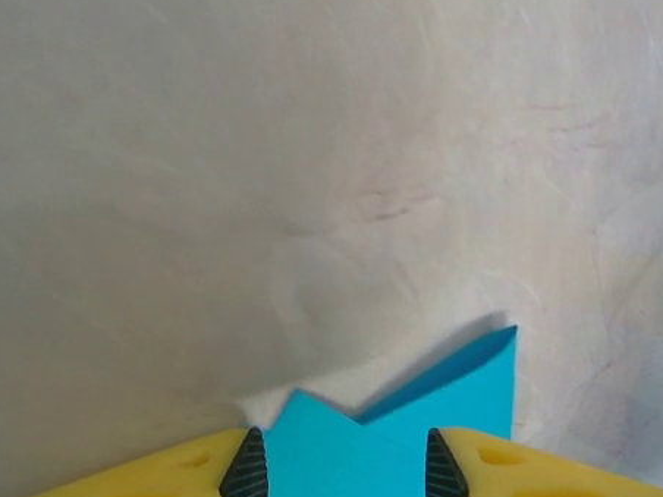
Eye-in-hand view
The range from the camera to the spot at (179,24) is 6.9 centimetres.
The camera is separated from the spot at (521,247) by 13.3 centimetres.
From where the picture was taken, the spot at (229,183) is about 7.9 centimetres away.
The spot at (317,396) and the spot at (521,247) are 6.2 centimetres apart.
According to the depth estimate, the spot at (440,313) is 11.9 centimetres from the camera.
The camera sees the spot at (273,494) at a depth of 9.9 centimetres.
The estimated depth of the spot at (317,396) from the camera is 10.2 centimetres.
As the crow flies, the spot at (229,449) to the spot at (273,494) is 2.4 centimetres.
